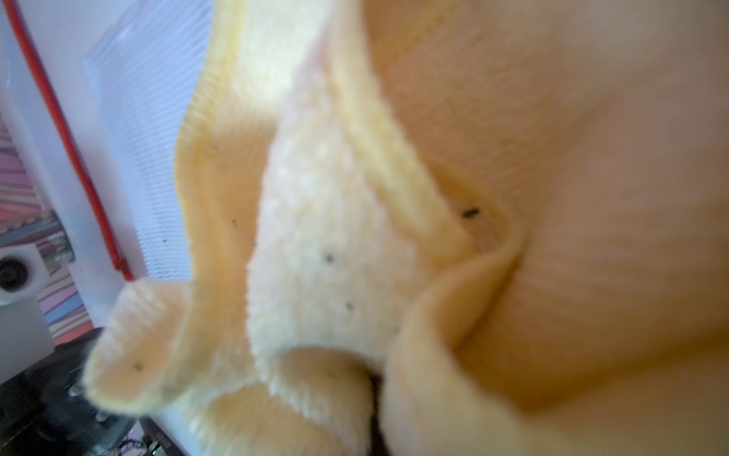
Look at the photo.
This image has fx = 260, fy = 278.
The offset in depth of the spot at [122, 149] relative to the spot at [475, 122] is 11.0 centimeters.
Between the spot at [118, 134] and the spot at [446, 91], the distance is 21.2 centimeters.
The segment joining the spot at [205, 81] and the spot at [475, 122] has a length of 8.8 centimeters.
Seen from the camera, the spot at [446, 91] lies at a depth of 6.5 centimeters.
